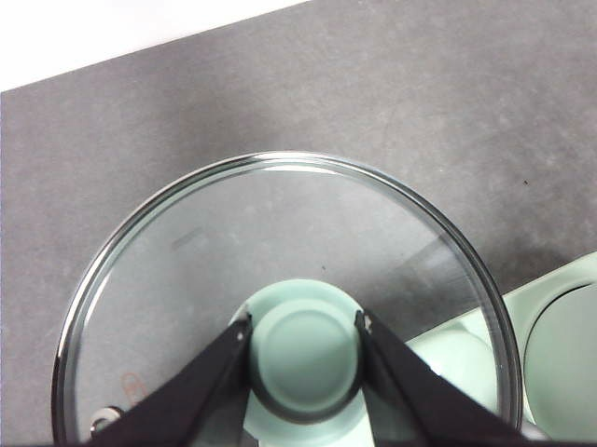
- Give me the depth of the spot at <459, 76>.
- 46.3 centimetres
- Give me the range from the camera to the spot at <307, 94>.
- 44.4 centimetres
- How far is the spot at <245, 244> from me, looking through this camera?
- 37.2 centimetres
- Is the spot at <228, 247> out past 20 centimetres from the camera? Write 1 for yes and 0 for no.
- 1
